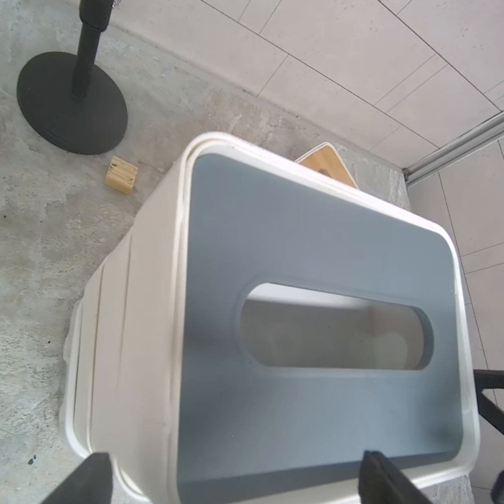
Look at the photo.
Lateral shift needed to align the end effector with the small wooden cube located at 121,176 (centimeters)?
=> Left by 13.1 centimeters.
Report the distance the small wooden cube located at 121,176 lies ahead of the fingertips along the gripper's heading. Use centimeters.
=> 31.7 centimeters.
